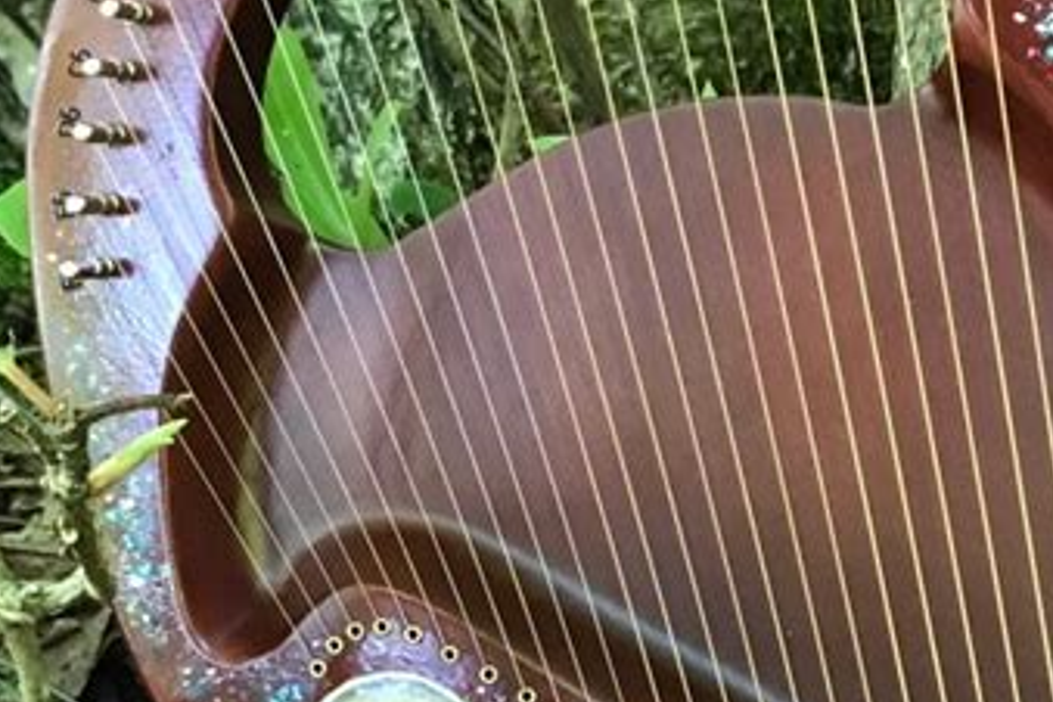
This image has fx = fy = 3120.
The green leaf seen at (312,153) appears at a camera distance of 38.4 inches.
